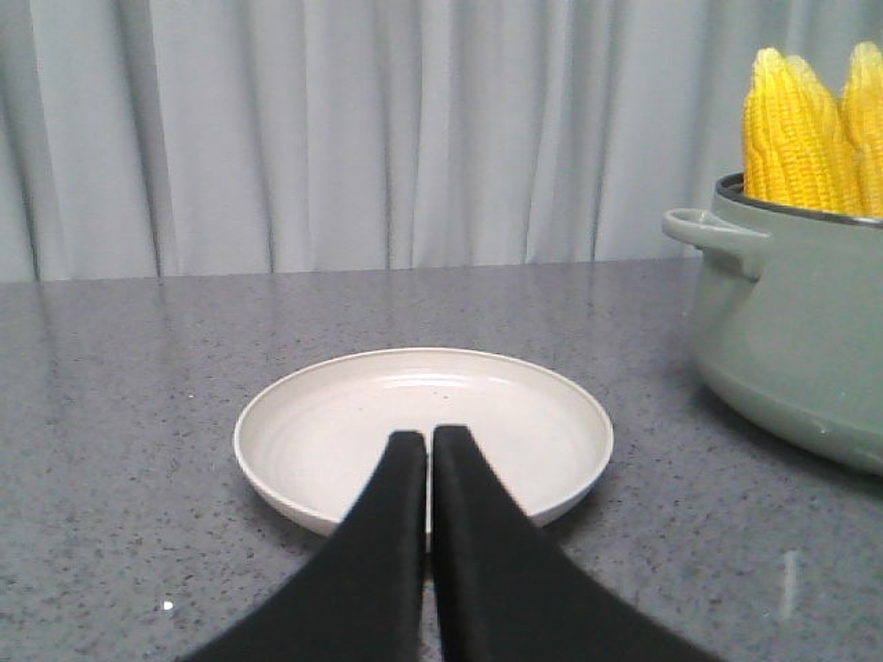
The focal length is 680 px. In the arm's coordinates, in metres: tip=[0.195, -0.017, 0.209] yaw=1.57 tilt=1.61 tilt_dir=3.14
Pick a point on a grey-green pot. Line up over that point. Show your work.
Grey-green pot: pixel (787, 316)
Spot straight below the gripper: below the image
Offset right in the image ≈ 0.191 m
Offset up in the image ≈ 0.222 m
Image right, in the arm's axes = (cos(yaw), sin(yaw)) = (cos(1.57), sin(1.57)) = (0.001, 1.000)
Image up, in the arm's axes = (-sin(yaw), cos(yaw)) = (-1.000, 0.001)
Move = offset right · image right + offset up · image up = 0.191 · (0.001, 1.000) + 0.222 · (-1.000, 0.001) = (-0.222, 0.191) m
Target = tip + move = (0.195, -0.017) + (-0.222, 0.191) = (-0.027, 0.174) m
Distance to move = √((-0.222)² + 0.191²) = 0.293 m
Lined up to begin with (within 0.02 m)? 0.293 ≥ 0.02, so no
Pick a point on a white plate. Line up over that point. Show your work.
White plate: pixel (311, 437)
Spot straight below the gripper: below the image
Offset right in the image ≈ -0.059 m
Offset up in the image ≈ 0.238 m
Image right, in the arm's axes = (cos(yaw), sin(yaw)) = (cos(1.57), sin(1.57)) = (0.001, 1.000)
Image up, in the arm's axes = (-sin(yaw), cos(yaw)) = (-1.000, 0.001)
Move = offset right · image right + offset up · image up = -0.059 · (0.001, 1.000) + 0.238 · (-1.000, 0.001) = (-0.238, -0.059) m
Target = tip + move = (0.195, -0.017) + (-0.238, -0.059) = (-0.043, -0.076) m
Distance to move = √((-0.238)² + (-0.059)²) = 0.245 m
Lined up to begin with (within 0.02 m)? 0.245 ≥ 0.02, so no
